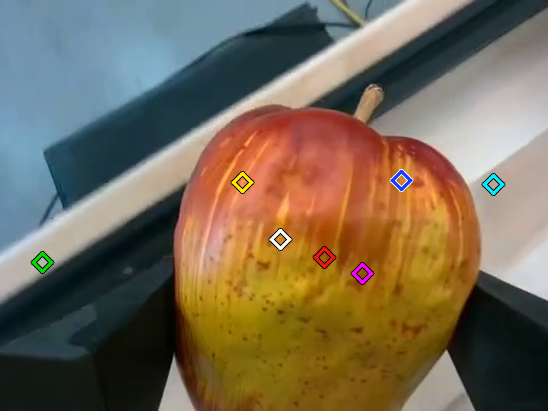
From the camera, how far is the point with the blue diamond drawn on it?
7.1 cm
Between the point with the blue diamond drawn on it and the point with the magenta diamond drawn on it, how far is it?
1.9 cm
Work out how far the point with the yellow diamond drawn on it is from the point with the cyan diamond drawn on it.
15.0 cm
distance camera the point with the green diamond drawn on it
14.6 cm
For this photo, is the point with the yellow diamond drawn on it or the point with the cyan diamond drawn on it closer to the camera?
the point with the yellow diamond drawn on it
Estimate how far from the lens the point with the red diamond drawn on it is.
6.7 cm
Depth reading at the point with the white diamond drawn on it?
6.7 cm
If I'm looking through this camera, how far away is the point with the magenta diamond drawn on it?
6.8 cm
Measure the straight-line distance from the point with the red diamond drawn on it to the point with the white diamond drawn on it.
0.9 cm
